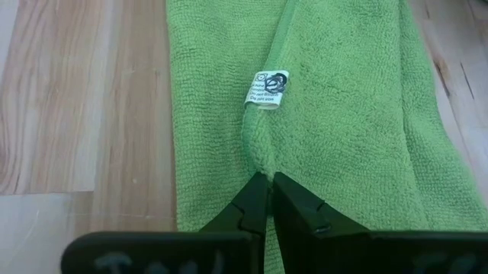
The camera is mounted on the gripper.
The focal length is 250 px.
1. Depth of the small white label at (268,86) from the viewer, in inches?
5.0 in
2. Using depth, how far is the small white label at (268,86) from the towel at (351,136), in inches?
2.1 in
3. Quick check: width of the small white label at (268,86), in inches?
0.7 in
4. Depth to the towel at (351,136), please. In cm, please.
13.3 cm
